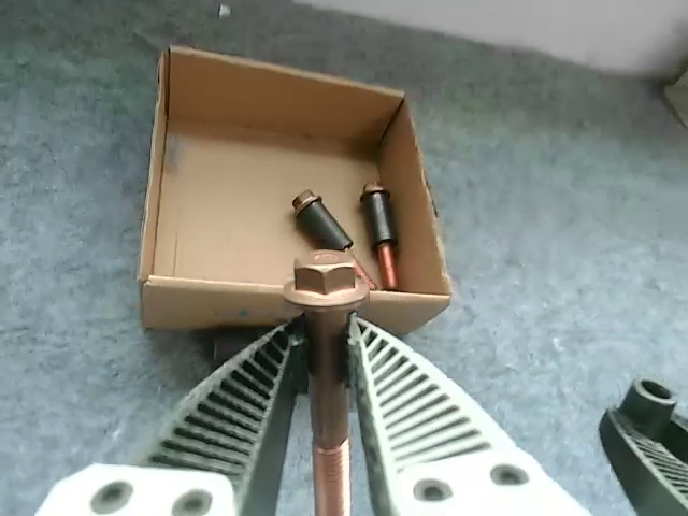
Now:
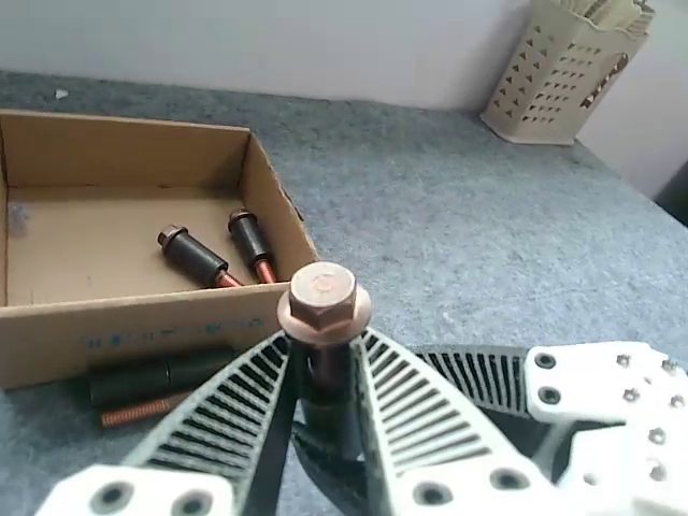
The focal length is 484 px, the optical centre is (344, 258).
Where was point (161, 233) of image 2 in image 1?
[297, 198]
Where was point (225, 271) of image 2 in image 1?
[349, 249]
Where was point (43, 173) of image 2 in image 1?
[200, 108]
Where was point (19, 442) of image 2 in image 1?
[151, 378]
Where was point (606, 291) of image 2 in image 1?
out of view
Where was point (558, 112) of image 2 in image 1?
out of view
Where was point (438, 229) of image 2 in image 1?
[574, 235]
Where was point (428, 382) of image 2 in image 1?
on the gripper
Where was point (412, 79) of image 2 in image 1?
[597, 37]
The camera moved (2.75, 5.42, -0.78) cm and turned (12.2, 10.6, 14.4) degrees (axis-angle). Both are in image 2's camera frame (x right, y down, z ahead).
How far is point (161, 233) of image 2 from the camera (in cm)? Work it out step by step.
Same point in image 1: (297, 198)
Lens distortion: small
Corrected for the turn = (297, 198) rotated by (-12.2, -10.6, -14.4) degrees = (204, 326)
Shift in y = 326 - 233 = 93 px
Pixels from centre = 326 - 258 = 68 px
Depth = (focal length × move down - pixels from centre × move ahead) / shift = (484 × 5.42 - 68 × (-0.78)) / 93 = (2623.28 - (-53.04)) / 93 = 2676.32 / 93 = 28.8 cm
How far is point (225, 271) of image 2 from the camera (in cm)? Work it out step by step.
Same point in image 1: (349, 249)
Lens distortion: small
Corrected for the turn = (349, 249) rotated by (-12.2, -10.6, -14.4) degrees = (269, 364)
Shift in y = 364 - 271 = 93 px
Pixels from centre = 364 - 258 = 106 px
Depth = (focal length × move down - pixels from centre × move ahead) / shift = (484 × 5.42 - 106 × (-0.78)) / 93 = (2623.28 - (-82.68)) / 93 = 2705.96 / 93 = 29.1 cm
